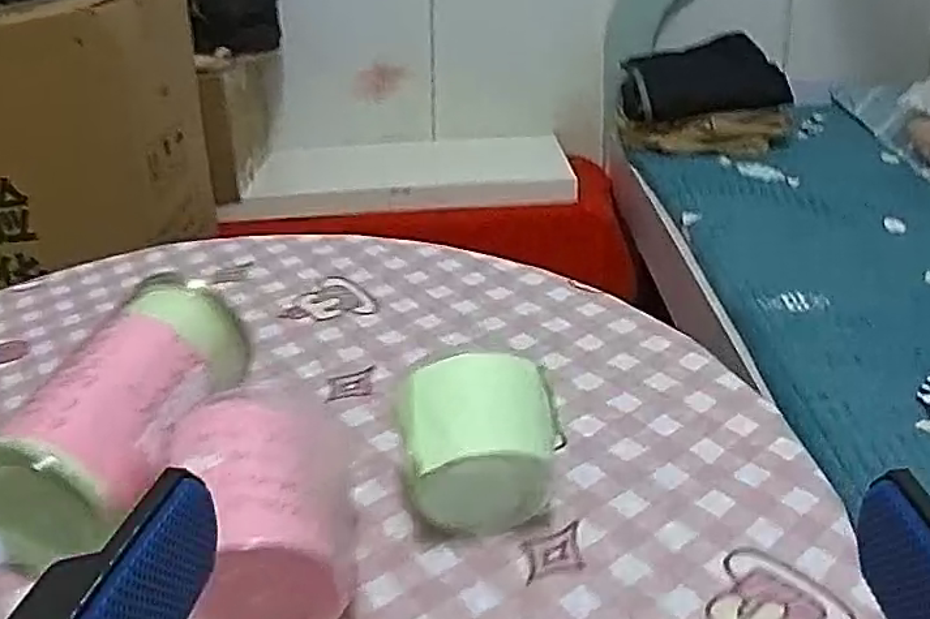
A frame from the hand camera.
> Would moving the cardboard box at (238,89) left or right bring it to the horizontal centre of the image?
right
> What horizontal direction, left or right, takes the cardboard box at (238,89) to the green cup at (476,418) in this picture?
right
> versus the cardboard box at (238,89), is the green cup at (476,418) farther or closer in camera depth?
closer
> On the screen, to get to the cardboard box at (238,89), which vertical direction does the green cup at (476,418) need to take?
up
> Is the green cup at (476,418) too wide for a 10 centimetres grip?
no
